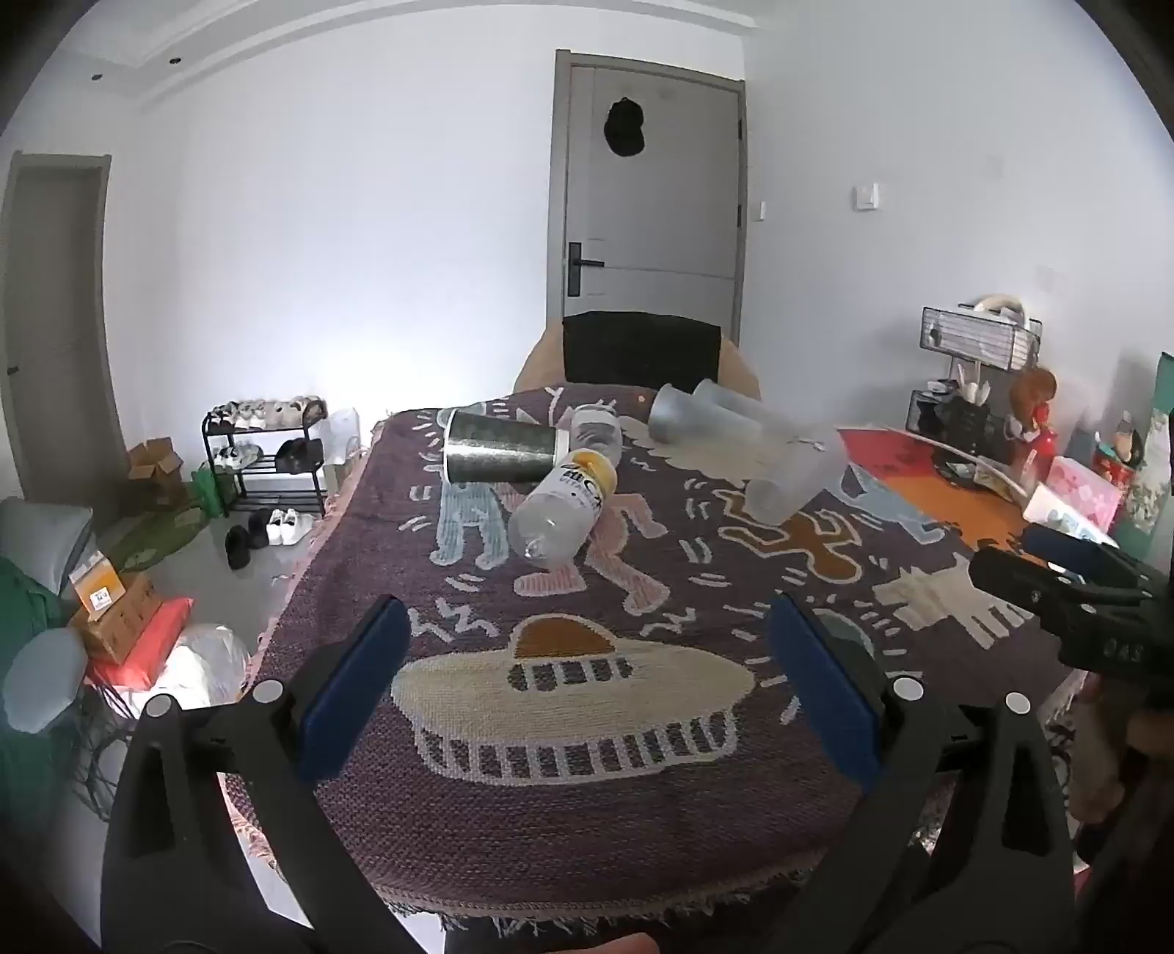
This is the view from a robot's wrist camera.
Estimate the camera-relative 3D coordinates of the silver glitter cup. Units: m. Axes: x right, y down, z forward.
-0.090, -0.026, 0.485
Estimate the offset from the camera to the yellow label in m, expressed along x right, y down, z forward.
-0.002, 0.007, 0.402
